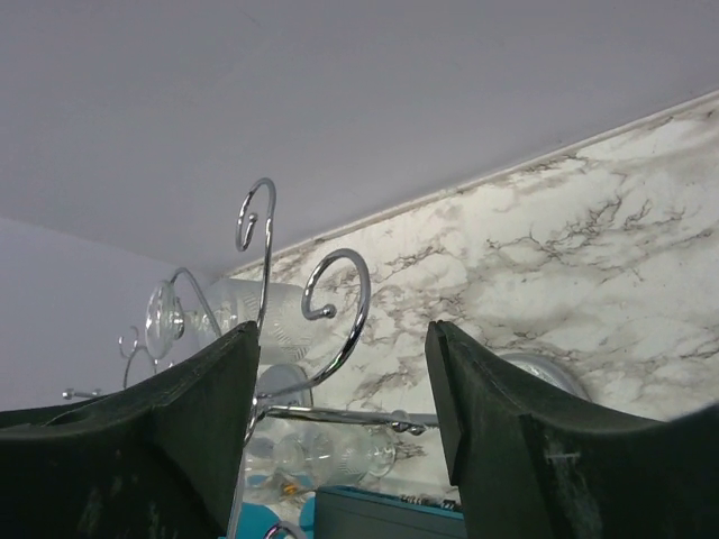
The range from the camera to the spot at x=465, y=98 is 0.45m.
The range from the camera to the spot at x=129, y=281 is 0.89m.
The range from the camera to the spot at x=120, y=136 is 0.54m.
The range from the camera to the spot at x=74, y=420 is 0.07m.
The range from the camera to the spot at x=399, y=188 is 0.63m.
The range from the camera to the spot at x=647, y=144 is 0.44m.
In camera coordinates, the spot at x=463, y=210 has a depth of 0.58m.
Straight-line distance, the spot at x=463, y=210 to the spot at x=129, y=281: 0.69m.
